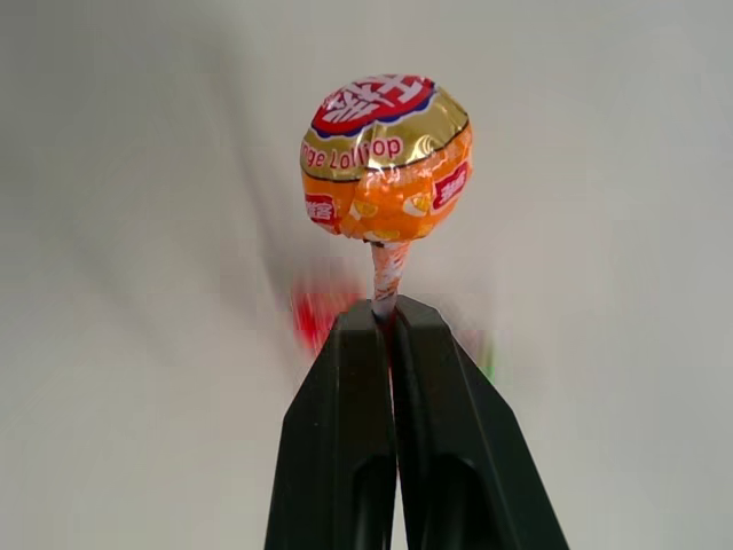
Prompt: Could you estimate how far the orange lollipop @ <386, 159> is from the camera? (in cm) Number only.
Response: 7.4

Prompt: Please tell me the depth of the spot at <489, 429> as seen from the camera. (in cm) Number only.
Response: 6.2

Prompt: Would you say the spot at <479, 311> or the spot at <428, 345> is farther from the camera?
Response: spot at <479, 311>

Prompt: I want to know how far the orange lollipop @ <386, 159> is from the spot at <410, 102>. (in cm) Number only.
Response: 1.2

